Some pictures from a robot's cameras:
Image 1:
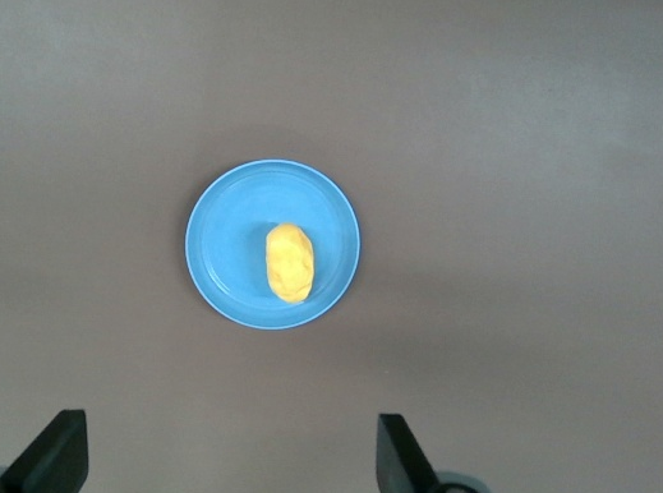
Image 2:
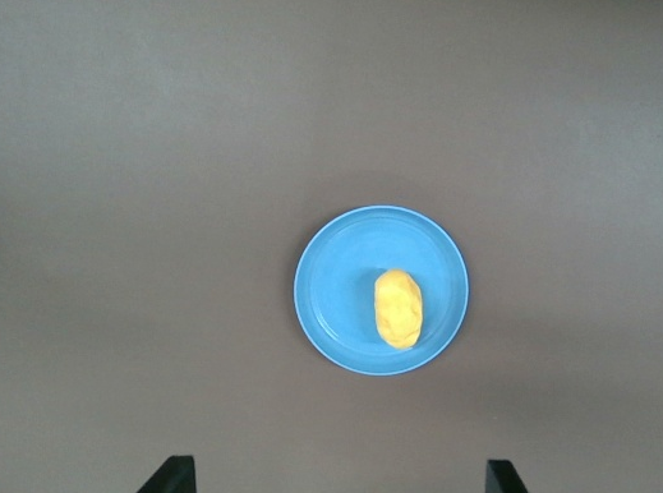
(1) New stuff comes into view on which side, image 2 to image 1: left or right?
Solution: right
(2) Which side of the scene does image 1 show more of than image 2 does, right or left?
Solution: right
